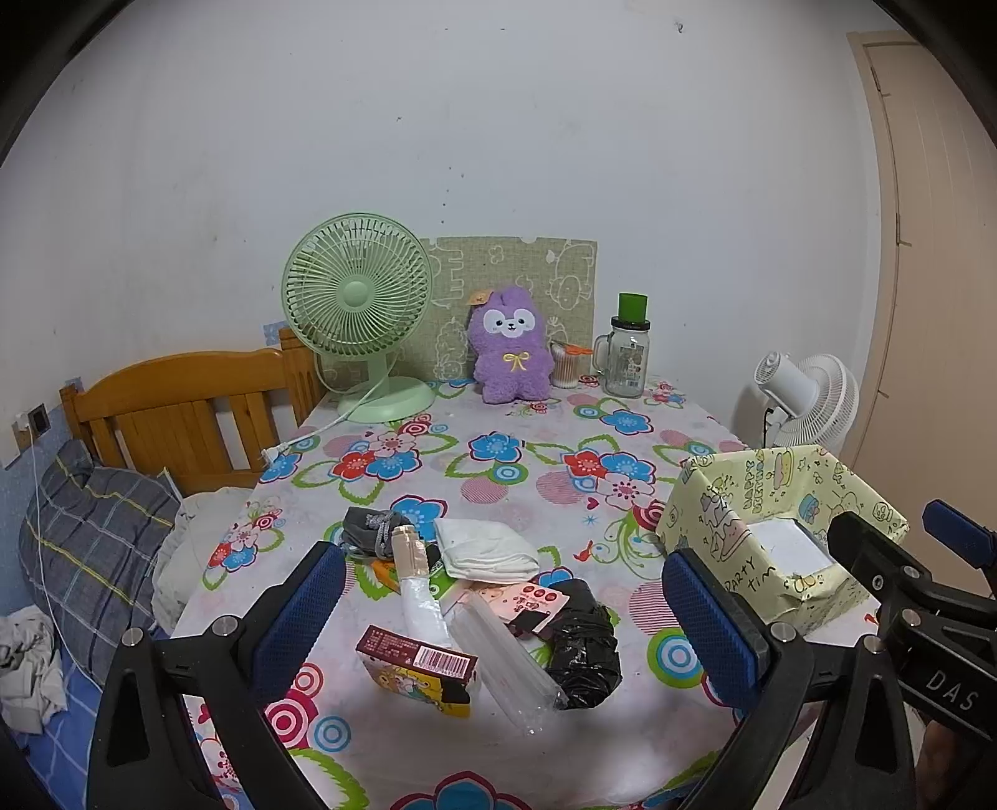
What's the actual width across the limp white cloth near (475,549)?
About 7.8 centimeters.
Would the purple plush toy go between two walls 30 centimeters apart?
Yes.
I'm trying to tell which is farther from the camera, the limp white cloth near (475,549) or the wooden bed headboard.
The wooden bed headboard.
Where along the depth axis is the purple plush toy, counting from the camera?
About 64.0 centimeters.
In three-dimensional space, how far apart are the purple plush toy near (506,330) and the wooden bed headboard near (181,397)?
About 74.7 centimeters.
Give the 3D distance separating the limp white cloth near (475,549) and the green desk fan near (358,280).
About 37.6 centimeters.
